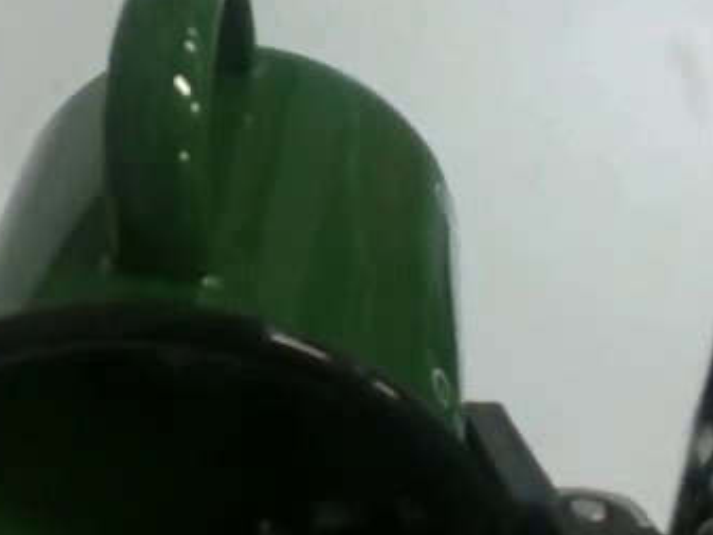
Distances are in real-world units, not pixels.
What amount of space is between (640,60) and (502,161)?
5.9 centimetres

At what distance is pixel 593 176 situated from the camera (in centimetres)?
43.5

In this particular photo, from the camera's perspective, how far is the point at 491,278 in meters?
0.427

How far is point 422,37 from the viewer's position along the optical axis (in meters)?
0.433

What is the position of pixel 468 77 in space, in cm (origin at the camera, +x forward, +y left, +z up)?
(43.4, -3.8, 6.4)

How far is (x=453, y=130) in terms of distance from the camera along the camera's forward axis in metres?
0.431

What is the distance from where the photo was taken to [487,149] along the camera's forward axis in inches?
17.01

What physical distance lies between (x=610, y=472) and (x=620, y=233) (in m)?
0.078

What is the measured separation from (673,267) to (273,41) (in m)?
0.152

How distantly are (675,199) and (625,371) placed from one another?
0.060 m

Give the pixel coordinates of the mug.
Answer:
(199, 335)

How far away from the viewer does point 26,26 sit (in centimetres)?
41.6

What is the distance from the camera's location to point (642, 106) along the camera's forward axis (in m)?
0.440

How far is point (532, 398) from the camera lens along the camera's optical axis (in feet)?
1.392

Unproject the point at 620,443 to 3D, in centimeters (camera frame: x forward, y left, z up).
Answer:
(42.6, -8.5, -5.7)
